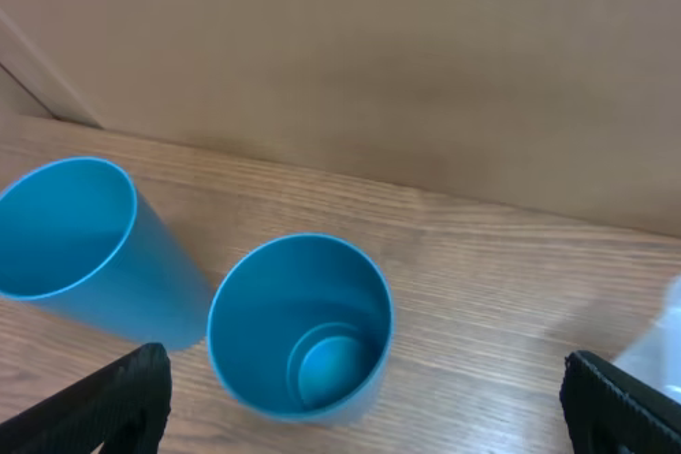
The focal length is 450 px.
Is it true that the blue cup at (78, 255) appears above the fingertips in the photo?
Yes
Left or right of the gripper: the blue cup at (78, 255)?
Left
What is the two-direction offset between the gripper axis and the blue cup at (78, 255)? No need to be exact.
21 cm left, 9 cm down
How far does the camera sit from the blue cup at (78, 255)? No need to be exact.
~31 cm
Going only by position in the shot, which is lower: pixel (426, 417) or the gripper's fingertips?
Pixel (426, 417)
